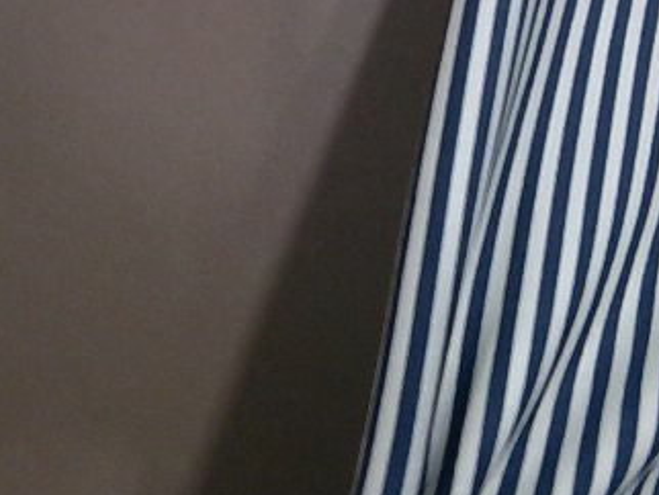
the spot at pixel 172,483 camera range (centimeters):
21.4
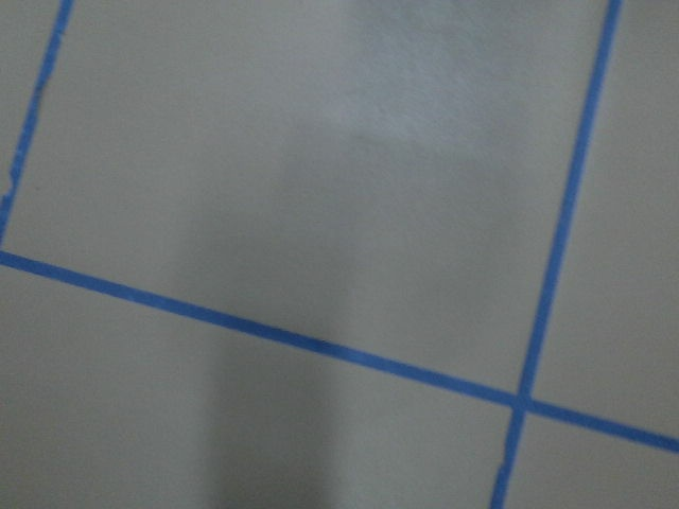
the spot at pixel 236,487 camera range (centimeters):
35.6
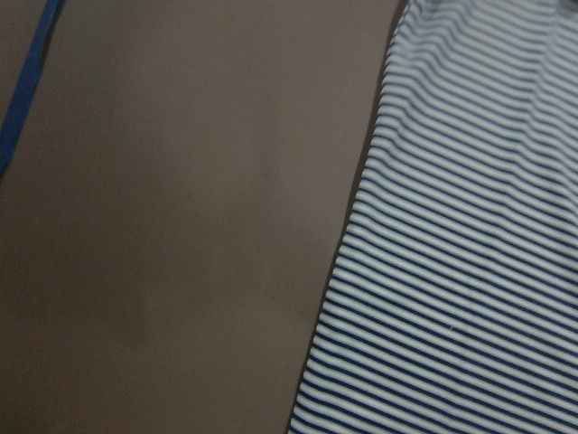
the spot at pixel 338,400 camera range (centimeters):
22.5
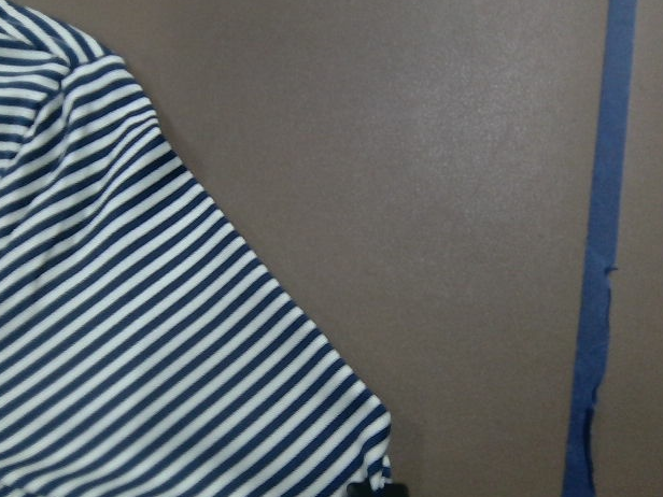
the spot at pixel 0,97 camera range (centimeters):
17.7
